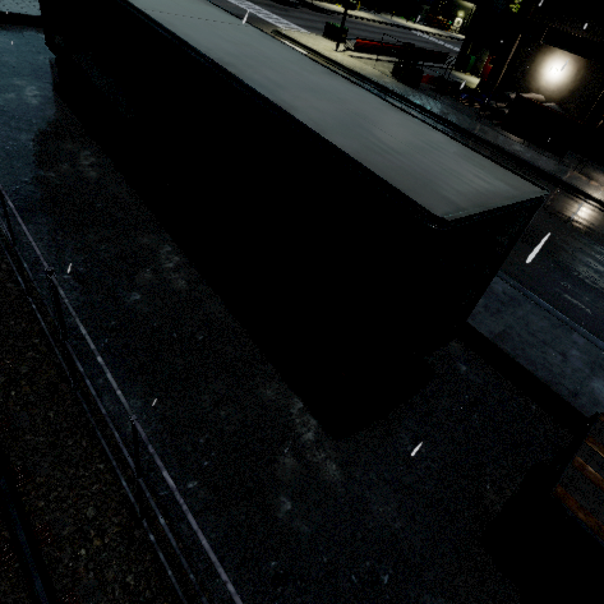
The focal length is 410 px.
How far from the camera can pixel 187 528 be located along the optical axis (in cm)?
513

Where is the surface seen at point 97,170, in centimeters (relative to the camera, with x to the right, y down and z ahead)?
(-522, -343, 1099)

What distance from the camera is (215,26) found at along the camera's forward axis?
27.7 ft

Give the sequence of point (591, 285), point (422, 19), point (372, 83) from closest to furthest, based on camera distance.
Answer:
1. point (591, 285)
2. point (372, 83)
3. point (422, 19)

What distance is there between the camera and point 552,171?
19152mm

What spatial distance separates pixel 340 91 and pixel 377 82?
20.9 meters

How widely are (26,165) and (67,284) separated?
14.0 feet

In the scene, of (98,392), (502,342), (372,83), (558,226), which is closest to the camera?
(98,392)

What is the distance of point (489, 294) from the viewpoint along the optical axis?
9.74 meters

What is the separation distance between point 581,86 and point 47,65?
3025cm

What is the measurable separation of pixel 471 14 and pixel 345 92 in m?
87.0

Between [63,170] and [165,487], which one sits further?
[63,170]

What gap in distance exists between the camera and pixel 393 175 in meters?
4.59

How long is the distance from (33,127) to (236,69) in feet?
28.2

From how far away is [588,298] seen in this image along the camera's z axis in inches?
440

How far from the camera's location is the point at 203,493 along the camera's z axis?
5.56 m

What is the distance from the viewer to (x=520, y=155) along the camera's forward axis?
2005 cm

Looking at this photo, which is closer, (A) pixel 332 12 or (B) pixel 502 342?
(B) pixel 502 342

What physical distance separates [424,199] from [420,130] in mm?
2584

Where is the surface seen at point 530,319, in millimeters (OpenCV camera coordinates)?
(5463, 411, 9291)

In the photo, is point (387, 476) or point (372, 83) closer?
point (387, 476)

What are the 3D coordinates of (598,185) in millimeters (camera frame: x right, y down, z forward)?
(14966, -5880, 19218)

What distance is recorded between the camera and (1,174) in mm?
9415
